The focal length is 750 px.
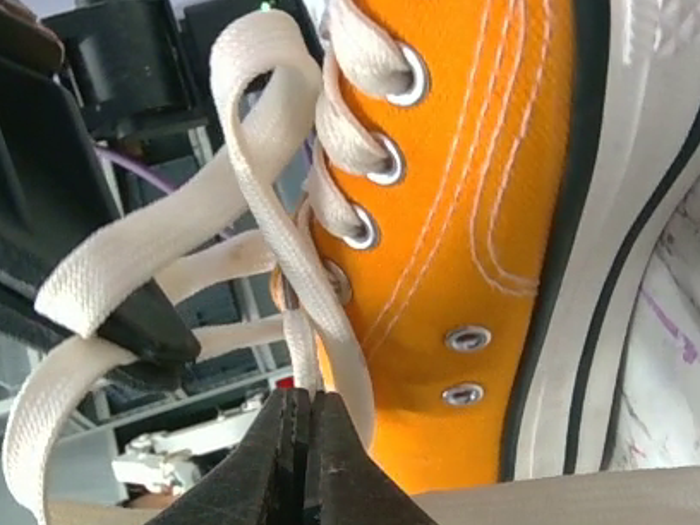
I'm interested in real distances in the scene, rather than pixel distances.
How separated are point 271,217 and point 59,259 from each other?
0.039m

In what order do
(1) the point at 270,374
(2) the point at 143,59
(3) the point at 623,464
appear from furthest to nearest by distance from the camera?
1. (1) the point at 270,374
2. (2) the point at 143,59
3. (3) the point at 623,464

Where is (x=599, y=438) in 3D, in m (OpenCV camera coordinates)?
(0.062, 0.044, 0.183)

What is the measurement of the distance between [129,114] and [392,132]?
360 millimetres

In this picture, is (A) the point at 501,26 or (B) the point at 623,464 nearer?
(A) the point at 501,26

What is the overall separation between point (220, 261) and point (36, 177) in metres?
0.044

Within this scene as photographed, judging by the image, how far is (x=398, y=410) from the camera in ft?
0.500

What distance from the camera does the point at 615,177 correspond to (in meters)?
0.108

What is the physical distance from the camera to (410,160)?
11.3cm

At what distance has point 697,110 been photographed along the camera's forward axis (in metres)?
0.101

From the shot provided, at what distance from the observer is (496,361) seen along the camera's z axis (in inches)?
5.60

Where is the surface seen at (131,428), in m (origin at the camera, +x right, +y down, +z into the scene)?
(-0.773, 0.586, 2.591)

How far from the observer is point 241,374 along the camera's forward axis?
248.8cm

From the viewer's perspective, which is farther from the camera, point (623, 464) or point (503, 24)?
point (623, 464)

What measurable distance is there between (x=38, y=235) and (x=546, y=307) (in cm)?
9.2

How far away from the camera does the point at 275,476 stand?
0.094 m

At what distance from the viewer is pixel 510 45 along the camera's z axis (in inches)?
3.59

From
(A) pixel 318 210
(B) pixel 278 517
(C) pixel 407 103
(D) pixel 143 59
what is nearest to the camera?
(B) pixel 278 517

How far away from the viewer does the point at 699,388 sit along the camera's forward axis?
0.144 m

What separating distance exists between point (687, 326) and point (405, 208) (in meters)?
0.063

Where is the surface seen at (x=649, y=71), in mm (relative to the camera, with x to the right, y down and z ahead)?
(36, -23, 92)

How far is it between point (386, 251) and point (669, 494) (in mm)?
64

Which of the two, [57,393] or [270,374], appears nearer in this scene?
[57,393]
